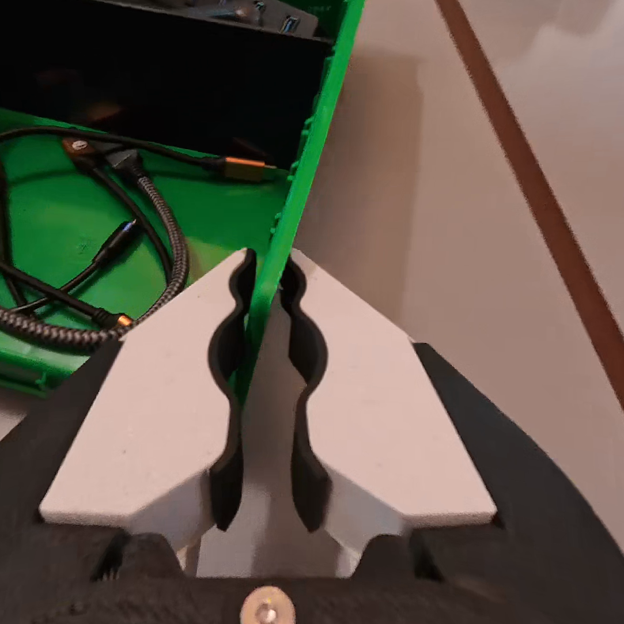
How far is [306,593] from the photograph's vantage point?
53 mm

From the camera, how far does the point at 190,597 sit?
0.169 feet

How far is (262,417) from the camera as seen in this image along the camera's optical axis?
19.4cm

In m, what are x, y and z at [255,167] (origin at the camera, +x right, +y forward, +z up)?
(-0.032, 0.242, 0.077)

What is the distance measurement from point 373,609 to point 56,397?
6.0 centimetres

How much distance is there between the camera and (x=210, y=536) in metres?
0.17

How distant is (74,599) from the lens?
5.0 centimetres

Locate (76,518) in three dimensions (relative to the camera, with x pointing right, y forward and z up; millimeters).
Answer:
(-32, 61, -28)

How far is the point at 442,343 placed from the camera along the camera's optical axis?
0.22 metres

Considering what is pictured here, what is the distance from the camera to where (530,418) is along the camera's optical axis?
212mm

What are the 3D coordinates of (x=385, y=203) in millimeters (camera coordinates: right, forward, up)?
(38, 260, 61)

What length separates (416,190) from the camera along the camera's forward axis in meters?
0.27

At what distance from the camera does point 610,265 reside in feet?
0.85
